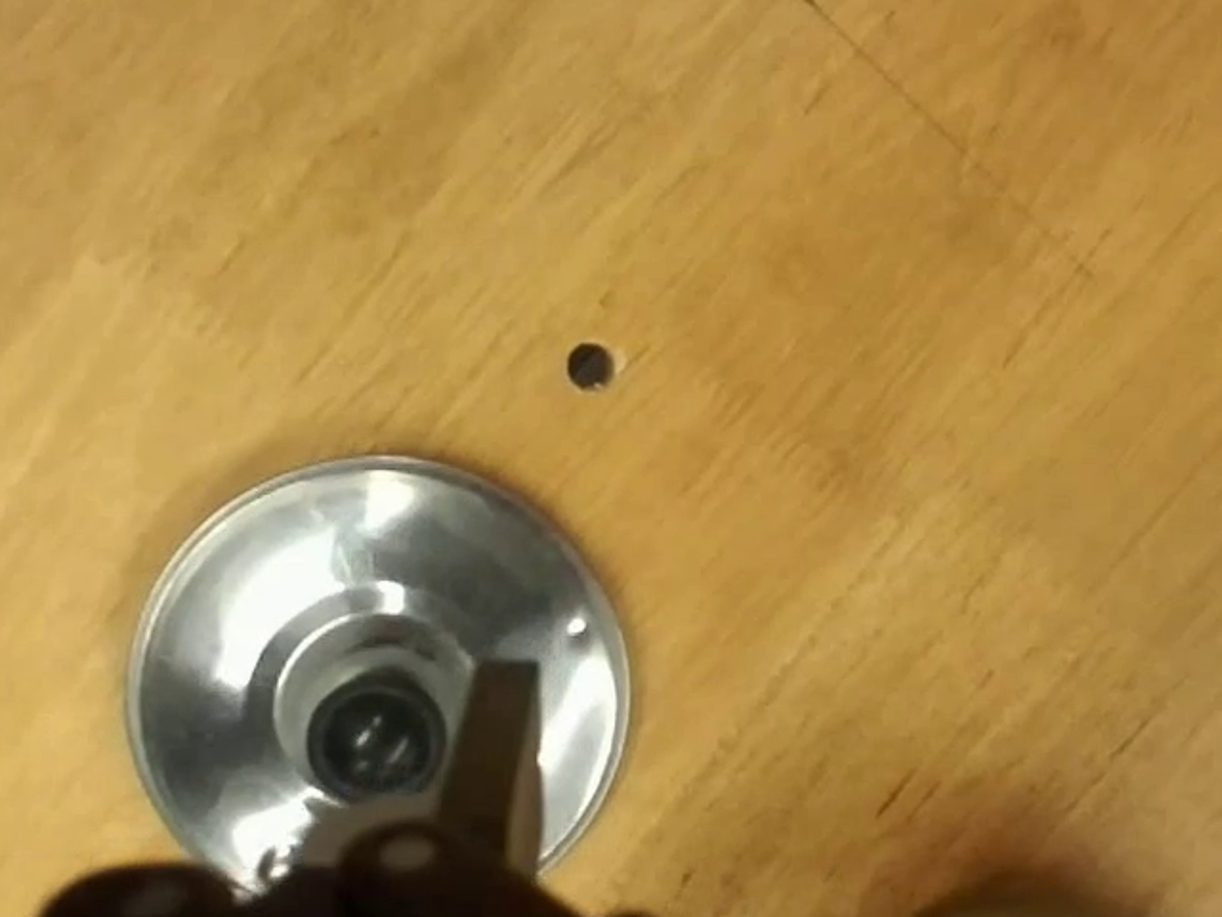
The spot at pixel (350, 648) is 18 mm above the work surface.
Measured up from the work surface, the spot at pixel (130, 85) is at 0 mm.
